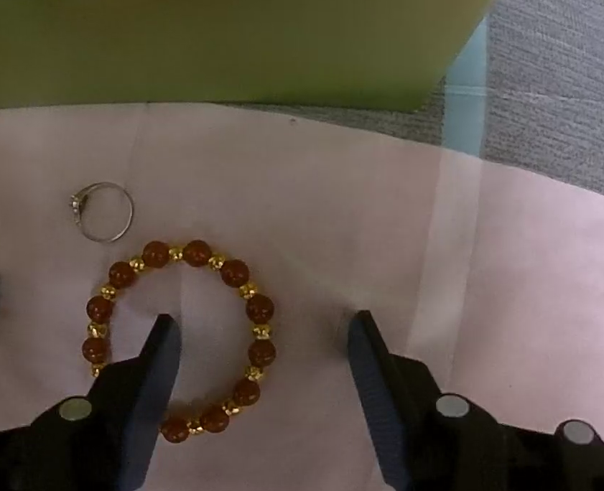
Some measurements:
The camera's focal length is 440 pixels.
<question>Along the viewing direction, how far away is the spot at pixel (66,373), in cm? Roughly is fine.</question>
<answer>around 12 centimeters</answer>
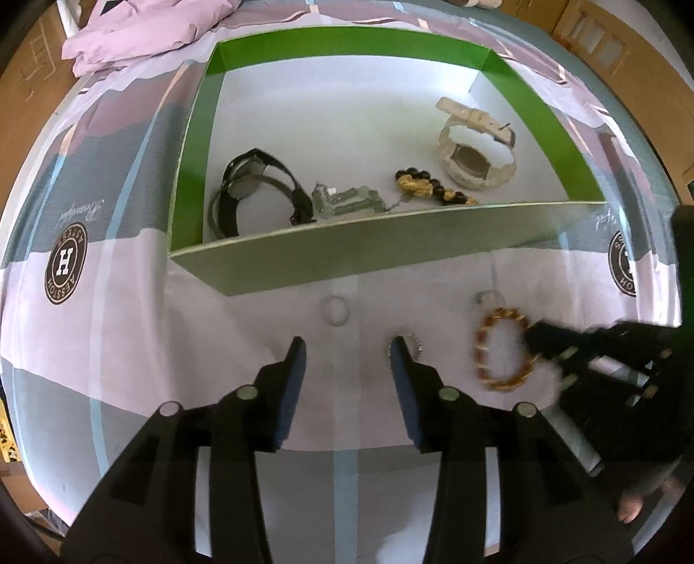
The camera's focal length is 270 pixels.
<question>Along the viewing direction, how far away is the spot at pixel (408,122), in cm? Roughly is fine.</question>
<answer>around 21 centimeters</answer>
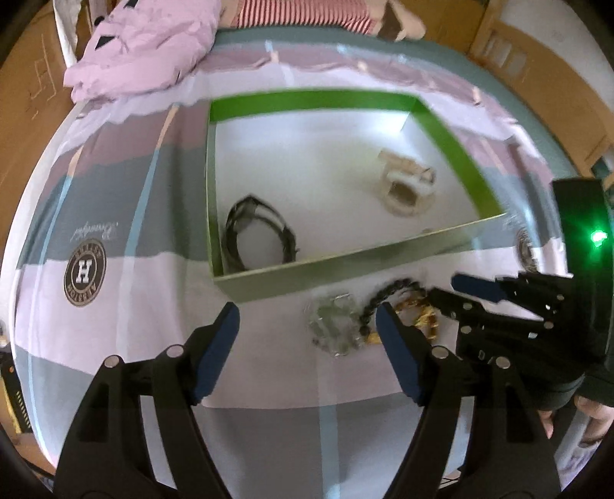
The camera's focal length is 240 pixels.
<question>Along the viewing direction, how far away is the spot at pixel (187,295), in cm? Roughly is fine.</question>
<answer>around 19 centimeters</answer>
